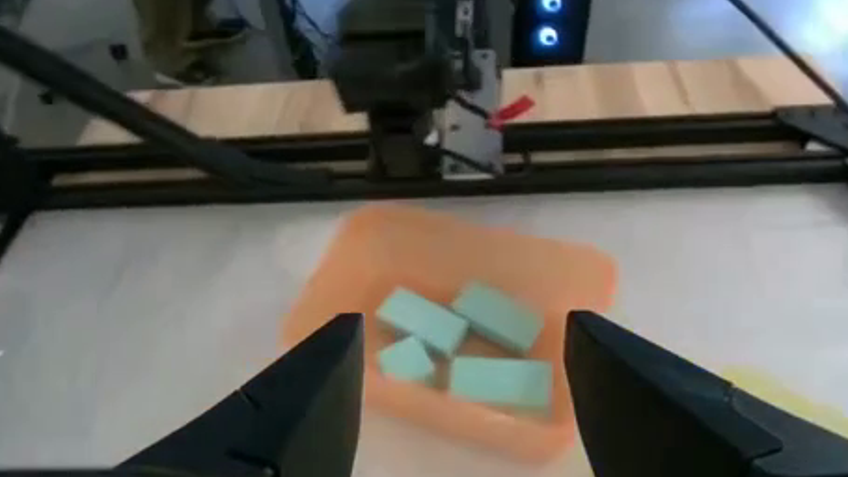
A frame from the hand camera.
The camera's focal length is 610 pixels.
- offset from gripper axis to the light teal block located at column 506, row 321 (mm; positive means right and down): (47, 141)
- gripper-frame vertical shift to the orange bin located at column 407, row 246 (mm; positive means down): 103
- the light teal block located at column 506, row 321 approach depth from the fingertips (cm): 28
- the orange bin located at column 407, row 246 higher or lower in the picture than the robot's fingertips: higher
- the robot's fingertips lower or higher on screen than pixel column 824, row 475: higher
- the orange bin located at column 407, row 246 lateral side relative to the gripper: left
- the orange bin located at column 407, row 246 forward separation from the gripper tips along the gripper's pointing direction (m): 0.32
